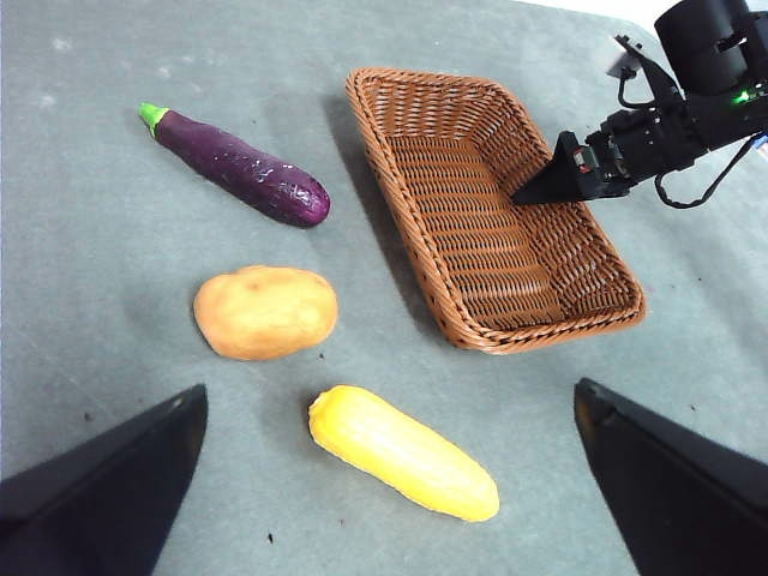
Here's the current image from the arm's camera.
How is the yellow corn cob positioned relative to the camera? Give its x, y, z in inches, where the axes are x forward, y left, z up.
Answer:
(12.7, 0.7, -3.3)
